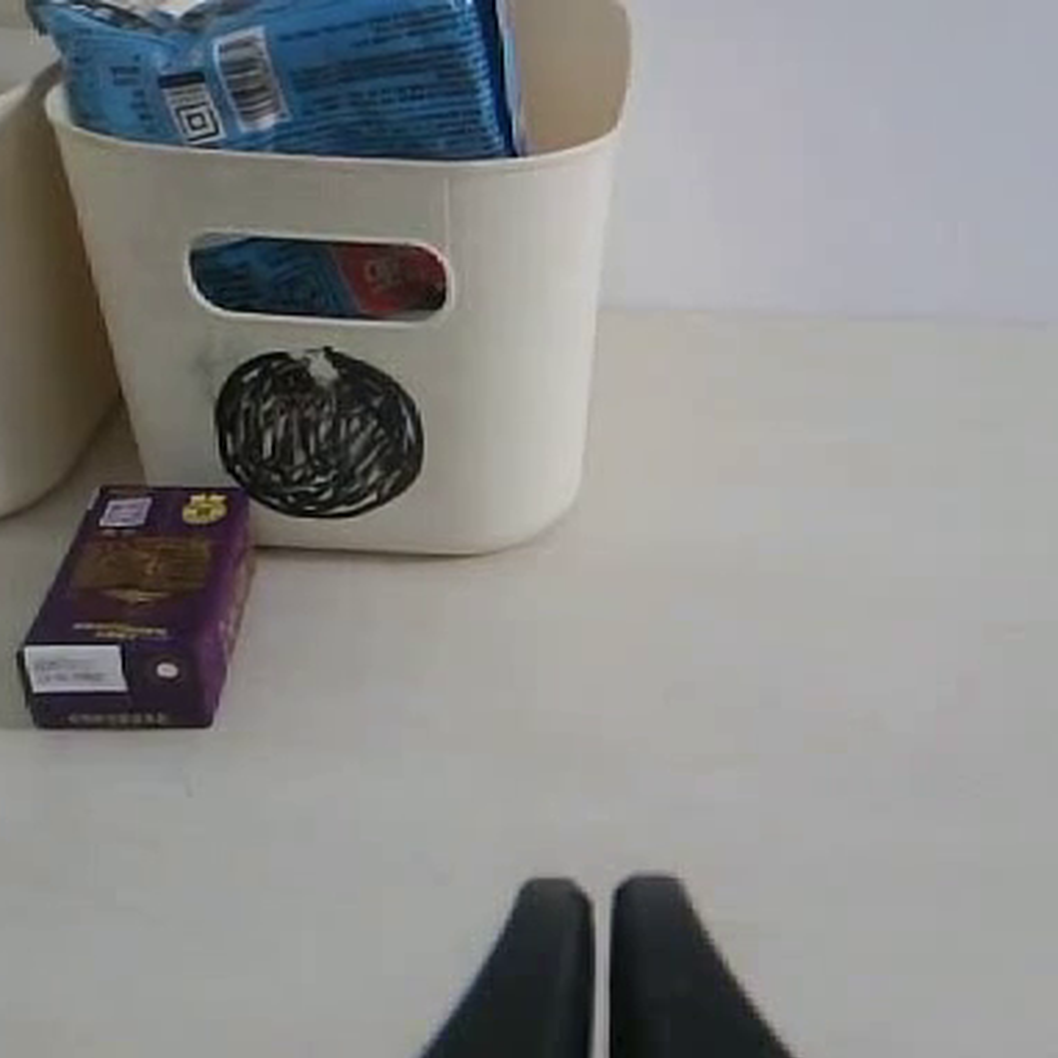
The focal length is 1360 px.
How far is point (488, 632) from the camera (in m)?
0.44
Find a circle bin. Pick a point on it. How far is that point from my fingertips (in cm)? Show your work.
Where the fingertips would meet: at (614, 969), depth: about 12.0 cm
Circle bin: at (474, 389), depth: about 43.2 cm
Forward = object depth - fingertip depth = 43.2 - 12.0 = 31.2 cm
Right of the fingertips: about -4.6 cm
Down from the fingertips: about -10.1 cm
Straight-line distance = sqrt(forward^2 + right^2 + down^2) = sqrt(31.2^2 + (-4.6)^2 + (-10.1)^2) = 33.1 cm
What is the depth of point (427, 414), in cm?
43.6
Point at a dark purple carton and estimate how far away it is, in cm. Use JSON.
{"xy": [131, 643], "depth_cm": 38.4}
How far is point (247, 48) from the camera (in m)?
0.41
